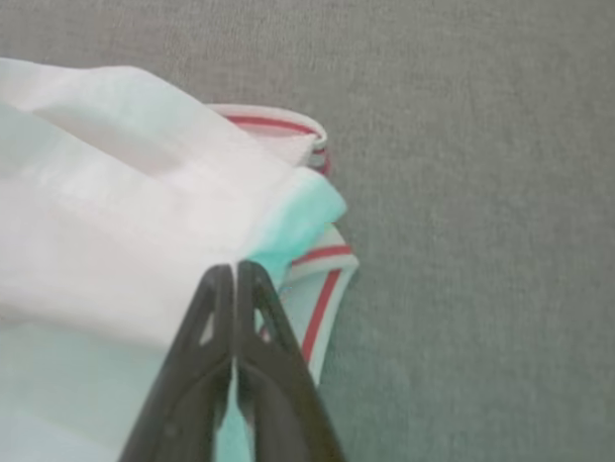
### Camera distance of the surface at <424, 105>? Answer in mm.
217

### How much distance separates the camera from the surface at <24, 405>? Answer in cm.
14.0

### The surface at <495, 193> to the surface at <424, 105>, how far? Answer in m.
0.046

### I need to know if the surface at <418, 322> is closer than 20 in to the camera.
Yep.

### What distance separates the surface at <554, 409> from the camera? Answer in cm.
18.0

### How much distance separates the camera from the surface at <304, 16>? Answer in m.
0.226

